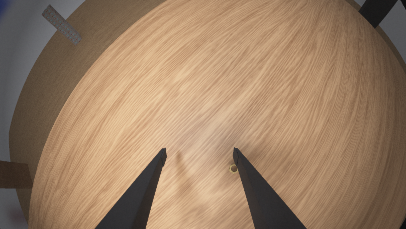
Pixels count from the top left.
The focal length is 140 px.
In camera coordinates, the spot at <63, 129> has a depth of 18.3 cm.
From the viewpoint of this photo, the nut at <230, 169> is 14.0 cm away.
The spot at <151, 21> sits 21.7 cm from the camera.
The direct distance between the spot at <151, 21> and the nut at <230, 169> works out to 27.3 cm.
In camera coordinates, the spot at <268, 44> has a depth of 17.8 cm.
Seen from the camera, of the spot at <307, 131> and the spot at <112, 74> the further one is the spot at <112, 74>.
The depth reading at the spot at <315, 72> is 16.0 cm.
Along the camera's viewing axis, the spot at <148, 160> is 15.5 cm out.
